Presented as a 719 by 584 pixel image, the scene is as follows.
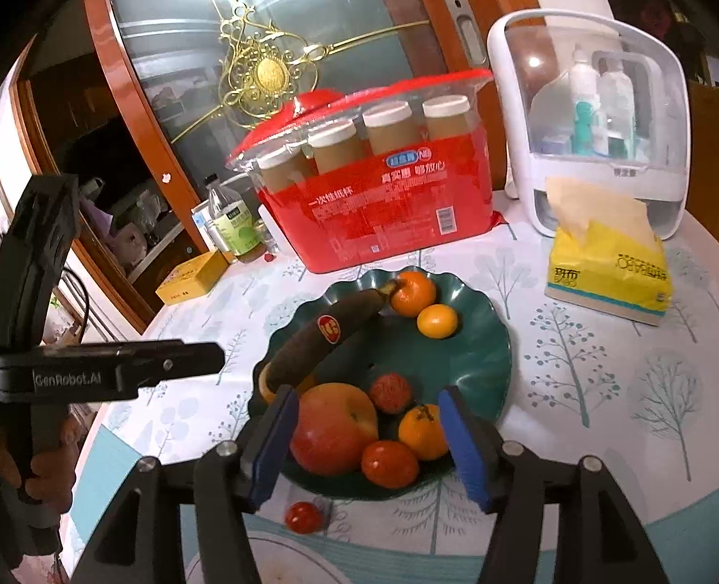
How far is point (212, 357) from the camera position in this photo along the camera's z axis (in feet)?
0.471

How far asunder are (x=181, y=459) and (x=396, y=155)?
418 millimetres

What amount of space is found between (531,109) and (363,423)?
386 mm

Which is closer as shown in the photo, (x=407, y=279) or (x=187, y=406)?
(x=407, y=279)

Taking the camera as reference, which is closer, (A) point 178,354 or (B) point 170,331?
(A) point 178,354

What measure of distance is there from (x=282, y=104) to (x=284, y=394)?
52.9 centimetres

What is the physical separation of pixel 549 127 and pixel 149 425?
0.687 meters

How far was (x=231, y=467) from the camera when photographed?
0.068 meters

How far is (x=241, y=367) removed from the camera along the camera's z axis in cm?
33.1

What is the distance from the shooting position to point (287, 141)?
0.981 feet

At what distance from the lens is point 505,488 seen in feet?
0.192

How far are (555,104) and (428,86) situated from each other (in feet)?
0.610

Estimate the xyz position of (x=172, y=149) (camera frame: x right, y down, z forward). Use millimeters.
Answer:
(-439, -345, 522)

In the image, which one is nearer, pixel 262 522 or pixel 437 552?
pixel 437 552

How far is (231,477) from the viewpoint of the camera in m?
0.065

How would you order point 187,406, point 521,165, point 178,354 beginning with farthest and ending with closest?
point 187,406 > point 521,165 > point 178,354

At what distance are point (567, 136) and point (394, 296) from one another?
0.332m

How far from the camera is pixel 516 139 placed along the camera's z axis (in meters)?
0.262

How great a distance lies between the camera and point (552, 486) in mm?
56

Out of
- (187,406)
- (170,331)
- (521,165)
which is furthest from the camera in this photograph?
(170,331)

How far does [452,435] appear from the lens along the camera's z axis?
0.093 meters

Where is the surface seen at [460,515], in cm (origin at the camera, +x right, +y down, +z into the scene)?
(6.6, 14.6, 14.1)

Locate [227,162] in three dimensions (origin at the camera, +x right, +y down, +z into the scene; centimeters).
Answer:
(-16.6, -16.6, 31.5)
